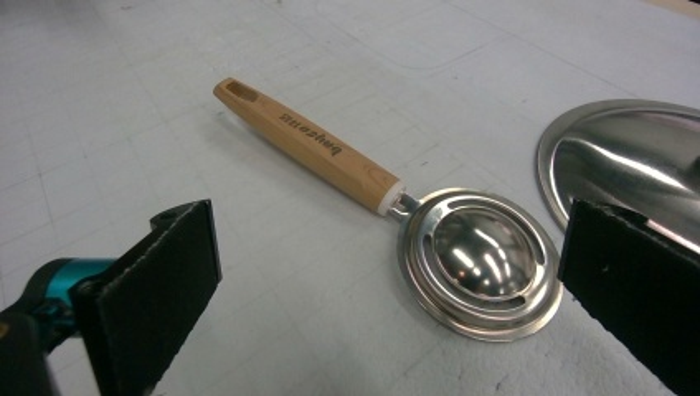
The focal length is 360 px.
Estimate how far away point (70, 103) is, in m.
0.238
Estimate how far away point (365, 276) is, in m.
0.156
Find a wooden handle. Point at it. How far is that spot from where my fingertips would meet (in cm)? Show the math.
Where the fingertips would meet: pixel (377, 225), depth ~ 11.2 cm
Wooden handle: pixel (302, 139), depth ~ 17.8 cm
Ahead = object depth - fingertip depth = 17.8 - 11.2 = 6.6 cm
Right of the fingertips ~ -3.2 cm
Down from the fingertips ~ -3.8 cm
Straight-line distance = sqrt(ahead**2 + right**2 + down**2) = sqrt(6.6**2 + (-3.2)**2 + (-3.8)**2) = 8.3 cm
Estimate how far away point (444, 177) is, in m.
0.189
